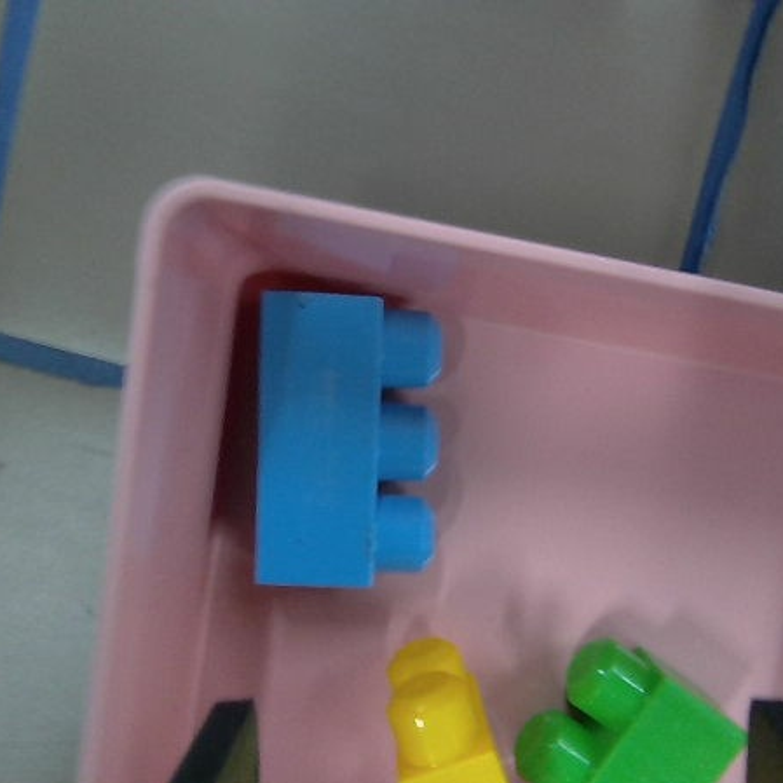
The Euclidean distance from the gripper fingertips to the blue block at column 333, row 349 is 0.150 m.
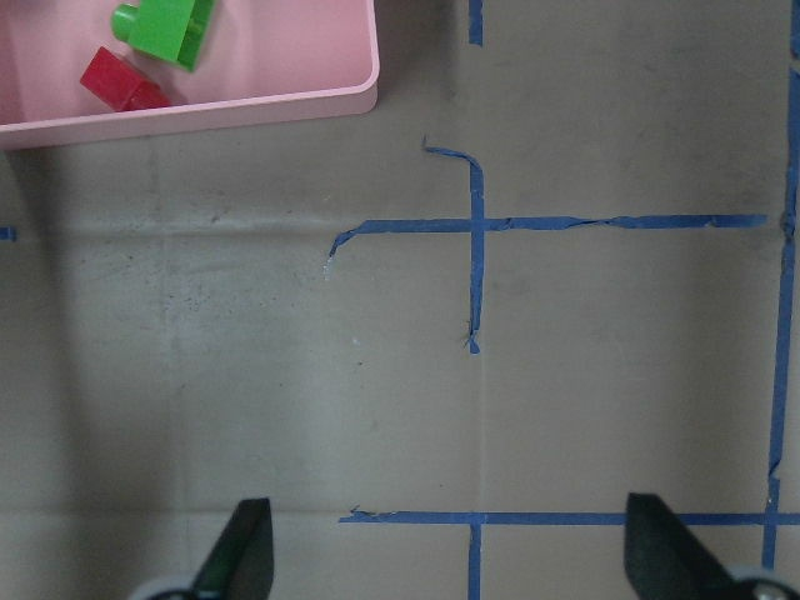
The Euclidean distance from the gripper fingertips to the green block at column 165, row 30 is 0.395 m.
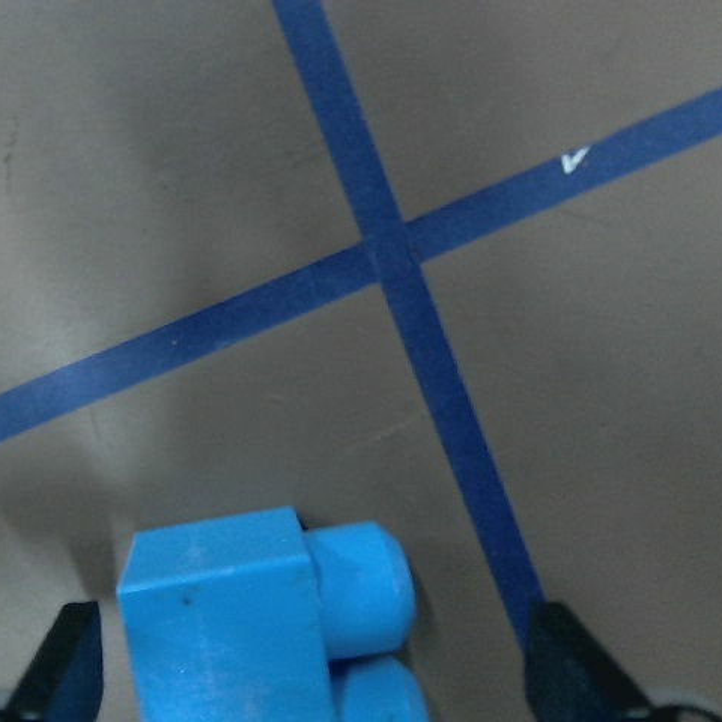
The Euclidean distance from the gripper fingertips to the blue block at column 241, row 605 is 0.034 m.
